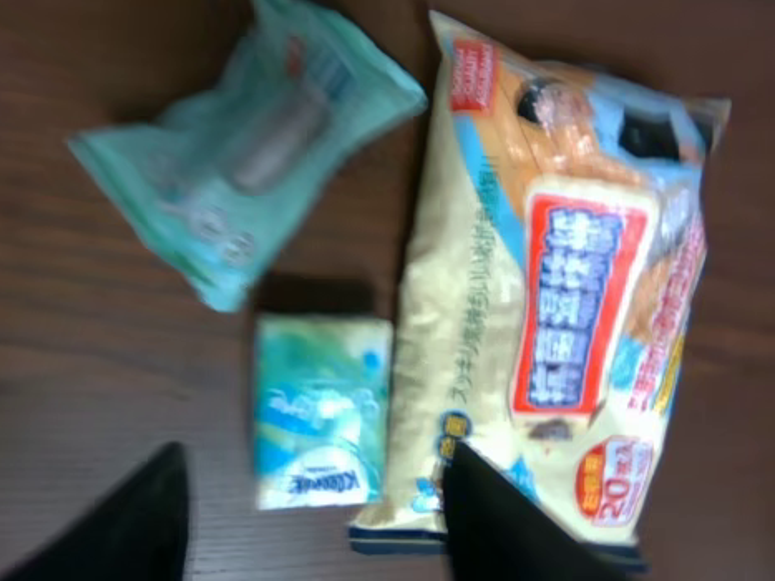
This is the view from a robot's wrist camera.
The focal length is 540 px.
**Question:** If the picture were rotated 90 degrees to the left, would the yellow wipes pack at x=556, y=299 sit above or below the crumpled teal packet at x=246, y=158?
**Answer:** above

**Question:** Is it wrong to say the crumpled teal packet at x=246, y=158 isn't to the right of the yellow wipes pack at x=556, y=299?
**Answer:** no

